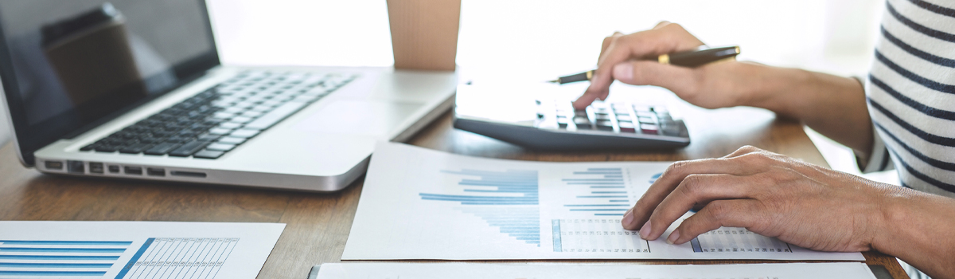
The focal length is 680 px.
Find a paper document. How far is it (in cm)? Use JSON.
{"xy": [525, 211], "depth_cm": 37.1}
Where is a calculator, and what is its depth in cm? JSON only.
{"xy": [568, 123], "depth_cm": 45.6}
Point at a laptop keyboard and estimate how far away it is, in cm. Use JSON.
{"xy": [221, 115], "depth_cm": 47.6}
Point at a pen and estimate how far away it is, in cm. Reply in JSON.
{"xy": [672, 60], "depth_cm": 49.9}
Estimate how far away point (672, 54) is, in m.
0.50
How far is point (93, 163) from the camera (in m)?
0.40
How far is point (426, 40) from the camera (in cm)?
59.3
